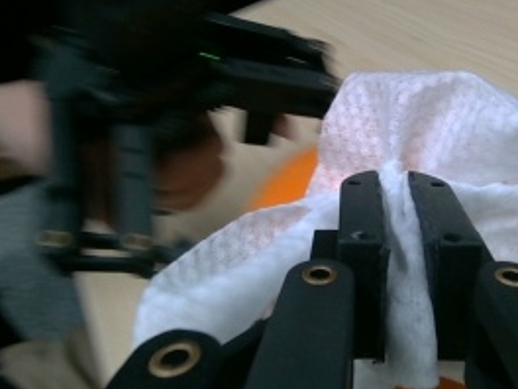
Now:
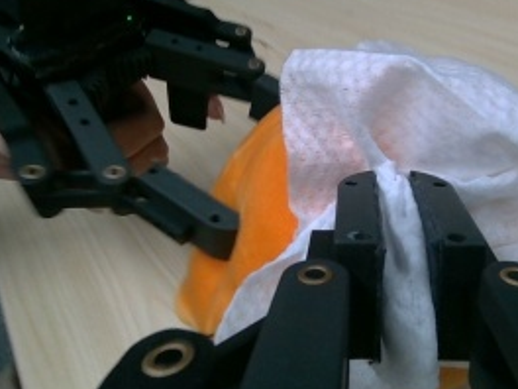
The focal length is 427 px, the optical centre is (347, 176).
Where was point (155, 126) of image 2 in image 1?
moved
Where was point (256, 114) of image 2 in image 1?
moved
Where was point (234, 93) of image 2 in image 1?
moved
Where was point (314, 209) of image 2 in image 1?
hidden
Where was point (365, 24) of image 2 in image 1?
[435, 53]
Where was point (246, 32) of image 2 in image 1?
moved
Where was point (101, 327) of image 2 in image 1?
hidden
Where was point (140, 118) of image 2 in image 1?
moved
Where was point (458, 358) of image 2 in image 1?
on the gripper
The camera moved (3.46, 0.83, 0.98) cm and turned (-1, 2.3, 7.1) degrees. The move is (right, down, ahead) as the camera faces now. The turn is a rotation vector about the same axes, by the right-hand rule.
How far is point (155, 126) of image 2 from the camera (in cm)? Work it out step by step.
Same point in image 1: it moved, so can't triangulate
Depth by eye ≈ 20.8 cm
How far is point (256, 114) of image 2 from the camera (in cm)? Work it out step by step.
Same point in image 1: it moved, so can't triangulate
Depth by eye ≈ 19.3 cm
